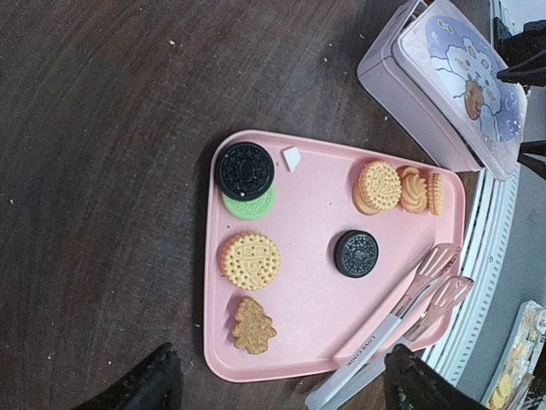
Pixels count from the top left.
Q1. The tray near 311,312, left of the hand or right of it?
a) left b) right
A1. b

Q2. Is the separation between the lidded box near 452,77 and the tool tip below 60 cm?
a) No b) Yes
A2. b

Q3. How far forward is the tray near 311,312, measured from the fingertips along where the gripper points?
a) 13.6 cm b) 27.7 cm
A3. a

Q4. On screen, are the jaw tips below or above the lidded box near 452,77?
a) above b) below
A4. b

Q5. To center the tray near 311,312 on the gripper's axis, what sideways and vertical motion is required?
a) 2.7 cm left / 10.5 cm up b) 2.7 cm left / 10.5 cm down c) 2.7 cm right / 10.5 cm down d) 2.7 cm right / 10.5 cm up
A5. c

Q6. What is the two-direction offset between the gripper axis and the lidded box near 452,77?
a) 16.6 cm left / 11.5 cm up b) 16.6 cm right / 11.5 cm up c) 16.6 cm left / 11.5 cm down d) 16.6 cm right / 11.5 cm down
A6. b

